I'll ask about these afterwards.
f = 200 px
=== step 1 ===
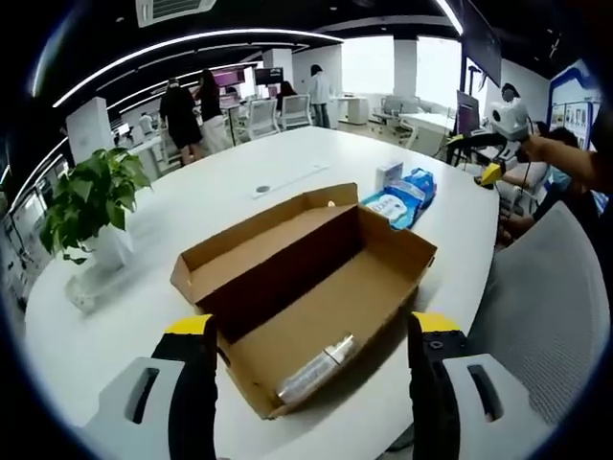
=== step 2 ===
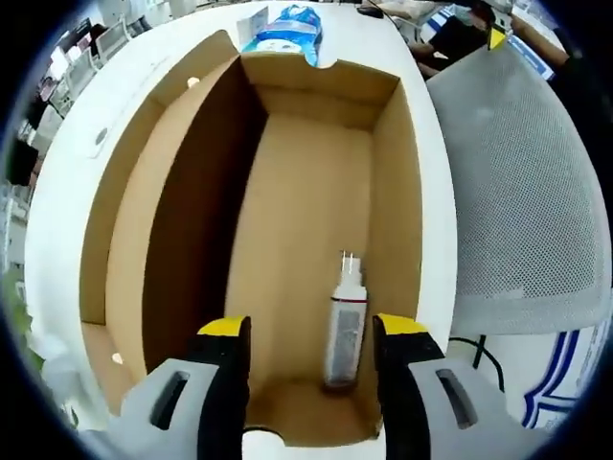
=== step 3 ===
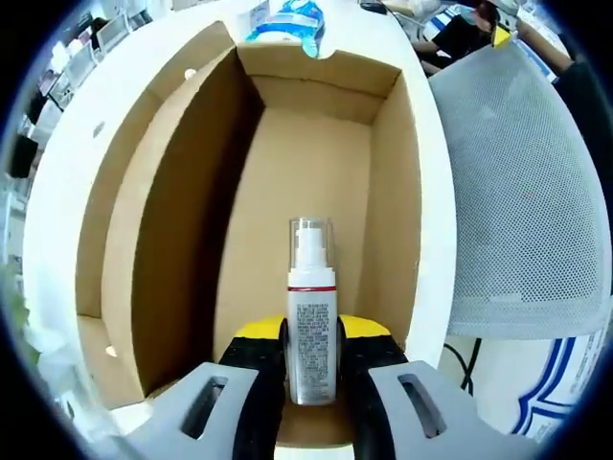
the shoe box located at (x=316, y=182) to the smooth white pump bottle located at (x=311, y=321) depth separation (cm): 9
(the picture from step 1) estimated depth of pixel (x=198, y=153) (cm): 232
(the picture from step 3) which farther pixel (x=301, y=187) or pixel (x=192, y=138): pixel (x=301, y=187)
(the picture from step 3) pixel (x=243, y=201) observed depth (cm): 18
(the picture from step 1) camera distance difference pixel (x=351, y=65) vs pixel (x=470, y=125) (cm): 357
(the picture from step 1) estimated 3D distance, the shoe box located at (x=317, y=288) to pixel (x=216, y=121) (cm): 280
